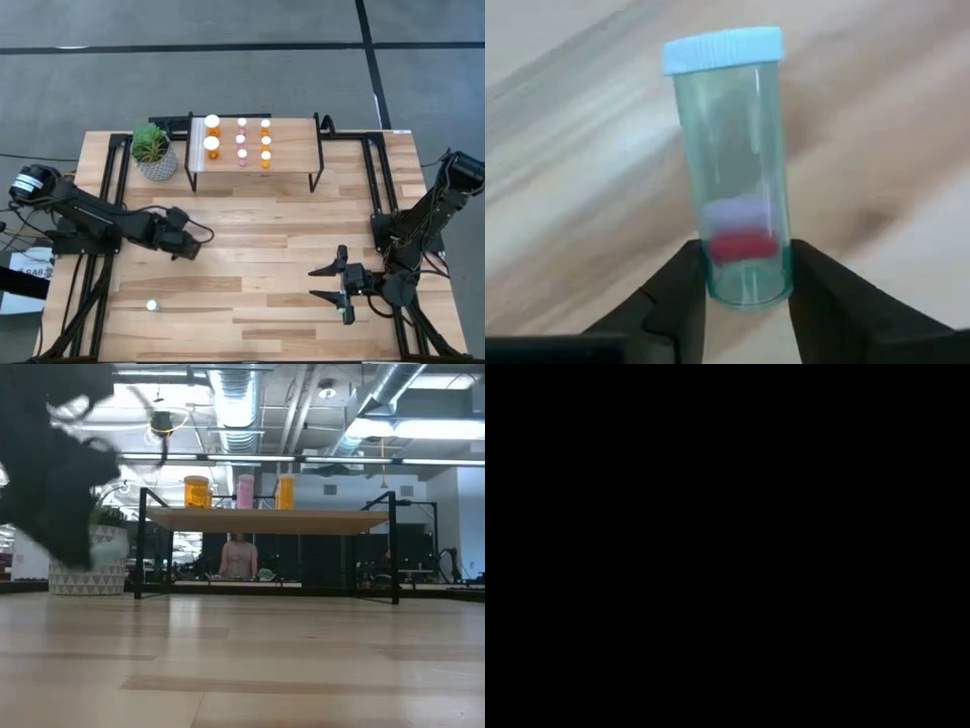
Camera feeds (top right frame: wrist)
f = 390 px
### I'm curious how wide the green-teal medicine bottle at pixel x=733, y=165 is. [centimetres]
approximately 2.3 cm

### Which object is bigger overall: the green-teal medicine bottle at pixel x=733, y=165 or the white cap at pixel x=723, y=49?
the green-teal medicine bottle

